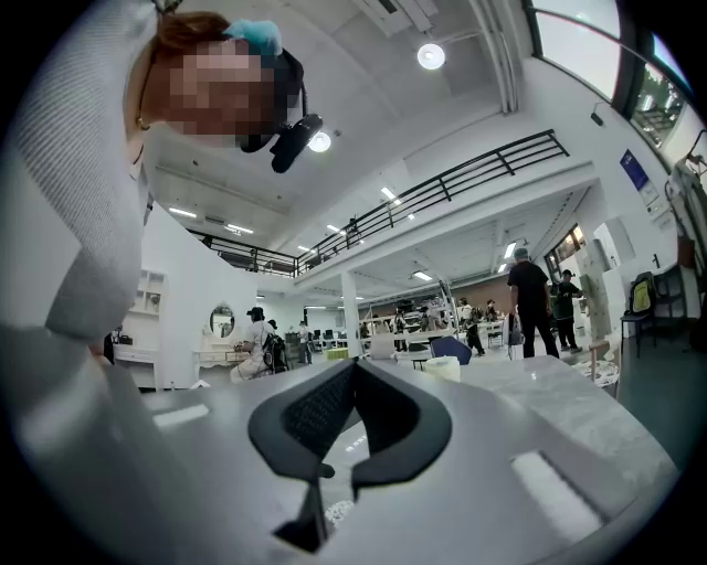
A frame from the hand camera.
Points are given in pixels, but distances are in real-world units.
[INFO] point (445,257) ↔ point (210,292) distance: 551.6 centimeters
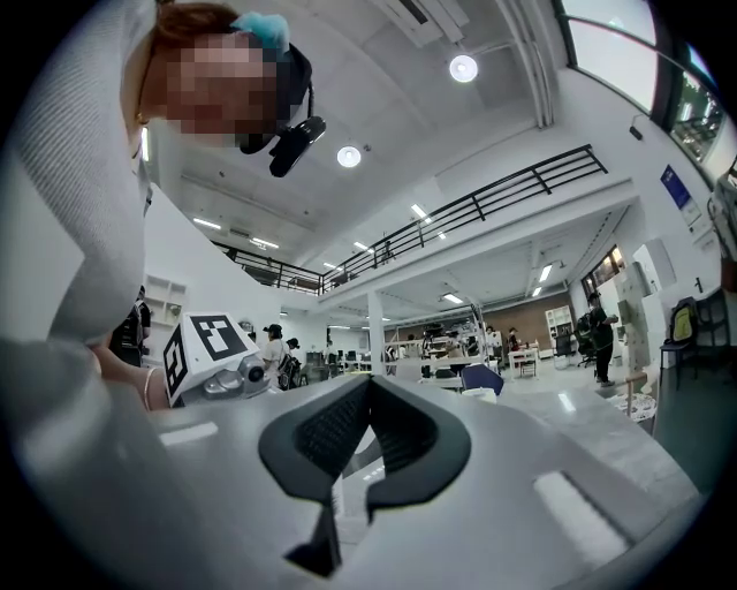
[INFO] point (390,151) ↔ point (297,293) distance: 493.7 centimeters
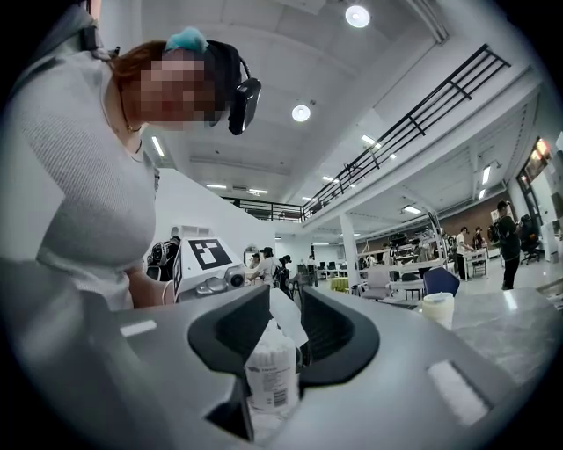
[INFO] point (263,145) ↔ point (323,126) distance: 258.5 centimeters
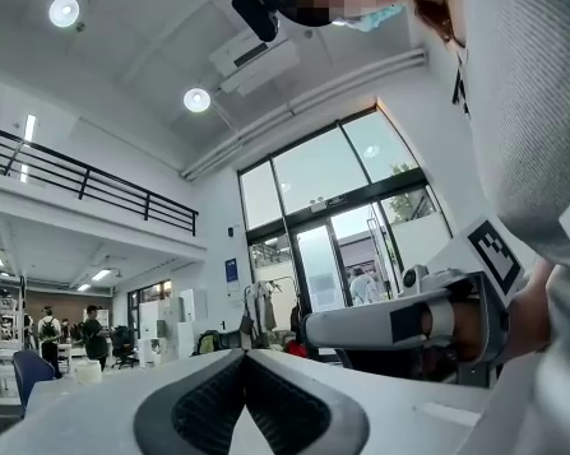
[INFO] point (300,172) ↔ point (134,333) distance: 681.4 centimeters
